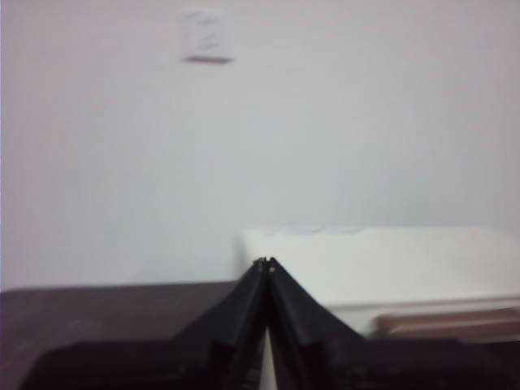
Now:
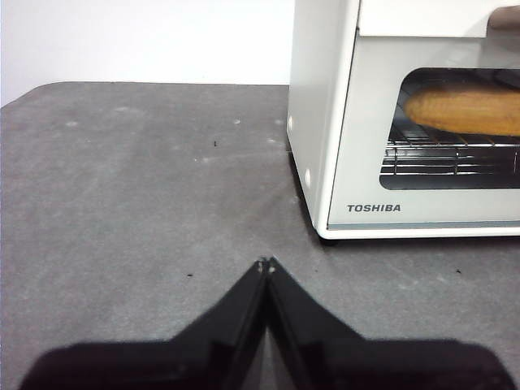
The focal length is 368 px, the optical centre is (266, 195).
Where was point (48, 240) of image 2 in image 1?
out of view
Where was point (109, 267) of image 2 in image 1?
out of view
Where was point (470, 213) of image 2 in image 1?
out of view
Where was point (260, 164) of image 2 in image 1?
out of view
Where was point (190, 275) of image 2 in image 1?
out of view
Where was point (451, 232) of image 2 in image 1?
out of view
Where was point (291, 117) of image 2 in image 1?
hidden
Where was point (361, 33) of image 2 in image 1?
hidden
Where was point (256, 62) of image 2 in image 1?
[205, 266]
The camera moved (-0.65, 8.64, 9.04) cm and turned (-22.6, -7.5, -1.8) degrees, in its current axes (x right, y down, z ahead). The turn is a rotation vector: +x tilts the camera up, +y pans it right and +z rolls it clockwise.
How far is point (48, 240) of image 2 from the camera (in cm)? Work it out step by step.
Same point in image 1: out of view, so can't triangulate
Depth ≈ 31.7 cm
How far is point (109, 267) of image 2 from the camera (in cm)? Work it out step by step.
Same point in image 1: out of view, so can't triangulate
Depth ≈ 29.1 cm
